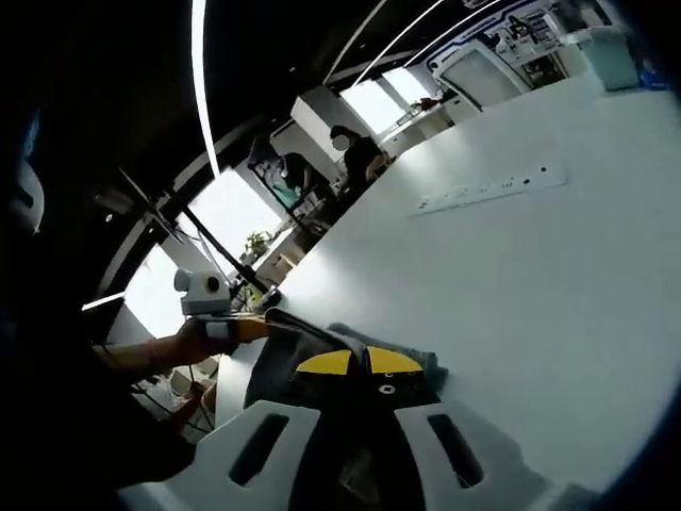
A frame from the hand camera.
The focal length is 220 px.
Prompt: So how far away from us is the point at (420, 120) in this picture?
Response: about 2.6 m

Prompt: What's the camera's distance to the point at (238, 233)?
Response: about 4.1 m

Prompt: Now determine: the point at (203, 148) or the point at (517, 212), which is farther from the camera?
Response: the point at (203, 148)

Prompt: please estimate depth for the point at (220, 371)
Response: about 0.5 m

